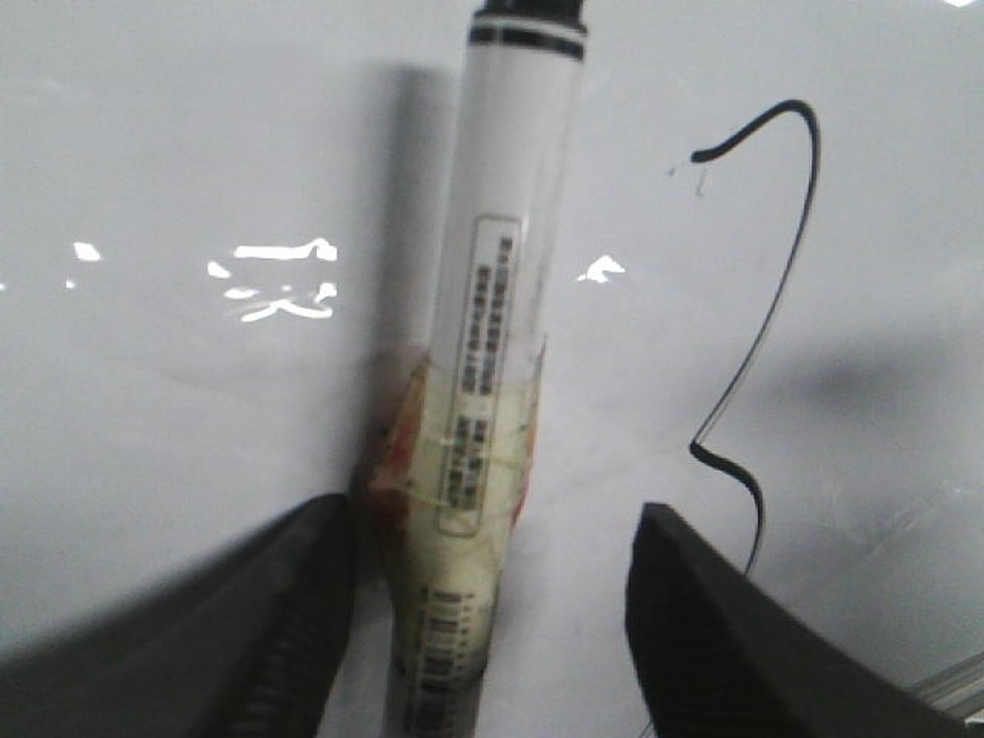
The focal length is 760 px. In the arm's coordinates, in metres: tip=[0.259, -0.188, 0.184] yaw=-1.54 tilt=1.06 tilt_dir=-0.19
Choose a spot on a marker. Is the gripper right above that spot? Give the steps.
Marker: at (492, 308)
Going straight down, the gripper lands at: (490, 554)
Offset right in the picture ≈ -0.015 m
Offset up in the picture ≈ 0.016 m
Picture right, in the arm's axes = (cos(yaw), sin(yaw)) = (cos(-1.54), sin(-1.54)) = (0.031, -1.000)
Picture up, in the arm's axes = (-sin(yaw), cos(yaw)) = (1.000, 0.031)
Move = offset right · picture right + offset up · picture up = -0.015 · (0.031, -1.000) + 0.016 · (1.000, 0.031) = (0.016, 0.015) m
New position = tip + move = (0.259, -0.188) + (0.016, 0.015) = (0.275, -0.173) m
Distance to move = √(0.016² + 0.015²) = 0.022 m
Lined up (within 0.02 m)? 0.022 ≥ 0.02, so no
